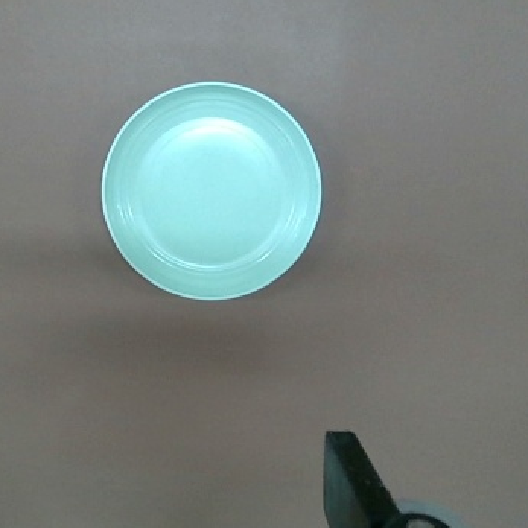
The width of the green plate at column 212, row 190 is 19.8 cm.
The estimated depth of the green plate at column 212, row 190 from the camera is 54.9 cm.
